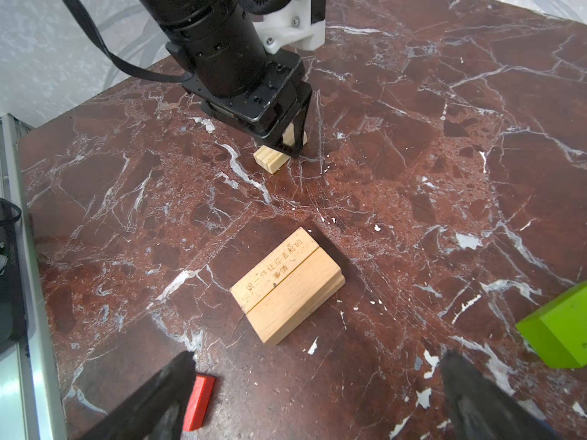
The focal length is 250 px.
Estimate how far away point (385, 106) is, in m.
0.32
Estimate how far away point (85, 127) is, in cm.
38.0
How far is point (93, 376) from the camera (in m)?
0.21
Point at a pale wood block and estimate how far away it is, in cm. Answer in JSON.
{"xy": [277, 266], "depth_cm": 20.0}
